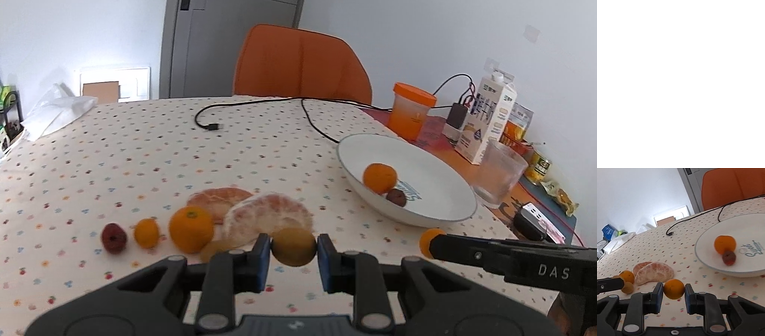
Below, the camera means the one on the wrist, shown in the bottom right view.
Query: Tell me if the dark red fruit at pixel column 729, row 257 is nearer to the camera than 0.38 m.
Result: yes
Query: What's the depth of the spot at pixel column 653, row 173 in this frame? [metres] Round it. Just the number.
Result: 1.62
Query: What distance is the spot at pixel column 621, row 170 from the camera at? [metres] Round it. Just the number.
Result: 1.59
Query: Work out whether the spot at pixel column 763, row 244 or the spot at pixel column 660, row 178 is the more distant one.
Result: spot at pixel column 660, row 178
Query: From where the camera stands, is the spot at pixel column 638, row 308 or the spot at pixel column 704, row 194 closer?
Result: spot at pixel column 638, row 308
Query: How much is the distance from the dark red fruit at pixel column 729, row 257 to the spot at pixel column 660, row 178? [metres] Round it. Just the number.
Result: 1.71
